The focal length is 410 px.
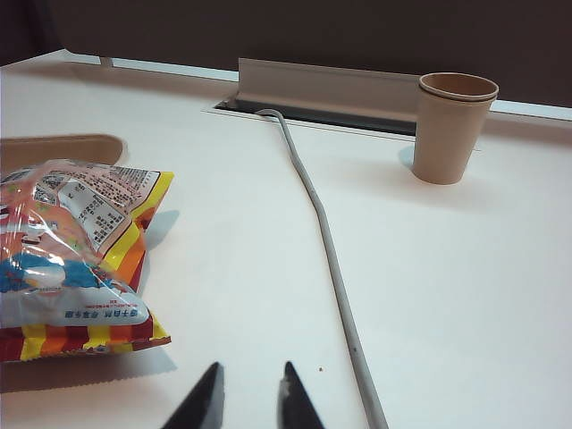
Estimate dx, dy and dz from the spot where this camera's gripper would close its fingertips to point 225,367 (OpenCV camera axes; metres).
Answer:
(-0.031, 0.056, 0.150)

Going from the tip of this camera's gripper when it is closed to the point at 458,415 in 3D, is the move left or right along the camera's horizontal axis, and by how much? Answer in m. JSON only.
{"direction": "right", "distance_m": 0.100}

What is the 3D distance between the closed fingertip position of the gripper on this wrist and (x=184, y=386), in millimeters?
162

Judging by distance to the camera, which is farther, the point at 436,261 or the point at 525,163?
the point at 525,163

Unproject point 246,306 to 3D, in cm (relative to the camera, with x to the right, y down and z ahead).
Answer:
(-3.2, 6.6, 28.8)

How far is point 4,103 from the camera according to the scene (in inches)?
25.18

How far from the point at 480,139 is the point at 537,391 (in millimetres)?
376

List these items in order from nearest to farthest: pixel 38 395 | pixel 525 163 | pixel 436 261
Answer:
pixel 38 395, pixel 436 261, pixel 525 163

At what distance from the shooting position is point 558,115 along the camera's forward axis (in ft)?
1.939

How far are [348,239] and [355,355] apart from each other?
11.9cm

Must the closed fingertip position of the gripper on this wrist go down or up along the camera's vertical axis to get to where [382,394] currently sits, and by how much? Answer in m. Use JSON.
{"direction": "down", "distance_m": 0.066}

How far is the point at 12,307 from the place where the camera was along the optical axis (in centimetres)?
20.5

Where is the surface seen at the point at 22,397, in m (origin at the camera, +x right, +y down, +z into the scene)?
(-0.151, 0.104, 0.228)

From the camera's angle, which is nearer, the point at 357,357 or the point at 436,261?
the point at 357,357

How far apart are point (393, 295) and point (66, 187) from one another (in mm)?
233

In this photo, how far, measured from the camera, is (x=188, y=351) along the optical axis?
255 mm

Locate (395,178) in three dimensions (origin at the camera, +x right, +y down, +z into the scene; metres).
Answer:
(0.114, -0.038, 0.446)

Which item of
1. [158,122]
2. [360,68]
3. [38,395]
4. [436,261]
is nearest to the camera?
[38,395]

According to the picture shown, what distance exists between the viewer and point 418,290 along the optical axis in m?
0.302

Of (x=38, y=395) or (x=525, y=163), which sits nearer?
(x=38, y=395)

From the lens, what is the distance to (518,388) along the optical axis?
236 mm

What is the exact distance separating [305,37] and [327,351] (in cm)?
52.6

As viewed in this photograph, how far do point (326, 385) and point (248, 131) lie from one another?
38.7cm

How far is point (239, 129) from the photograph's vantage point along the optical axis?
561 mm

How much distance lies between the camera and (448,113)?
0.389 metres

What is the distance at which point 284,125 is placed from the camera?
0.542 meters

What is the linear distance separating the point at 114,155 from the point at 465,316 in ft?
1.130
